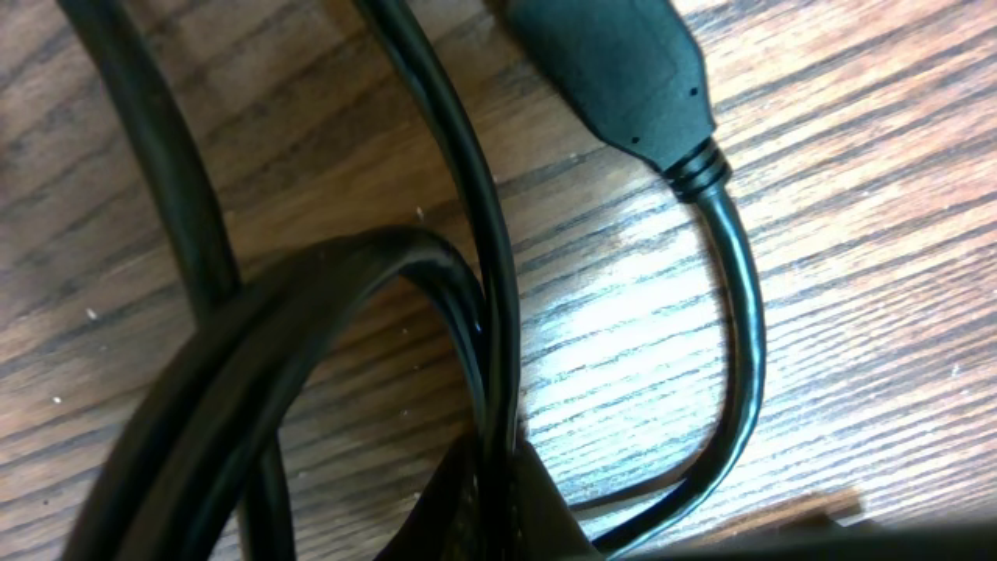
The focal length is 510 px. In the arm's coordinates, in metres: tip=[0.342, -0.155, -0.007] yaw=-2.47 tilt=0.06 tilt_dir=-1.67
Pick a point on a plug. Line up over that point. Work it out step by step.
Plug: at (614, 49)
Where the gripper would land: (494, 455)
Offset right in the image ≈ 0.015 m
Offset up in the image ≈ 0.071 m
Image right, in the arm's axes = (cos(yaw), sin(yaw)) = (cos(-2.47), sin(-2.47)) = (-0.783, -0.622)
Image up, in the arm's axes = (-sin(yaw), cos(yaw)) = (0.622, -0.783)
Move = offset right · image right + offset up · image up = 0.015 · (-0.783, -0.622) + 0.071 · (0.622, -0.783) = (0.032, -0.065) m
New position = tip + move = (0.342, -0.155) + (0.032, -0.065) = (0.374, -0.220) m
Length of the move = √(0.032² + (-0.065)²) = 0.072 m
Lined up before the move (within 0.02 m)? 0.072 ≥ 0.02, so no
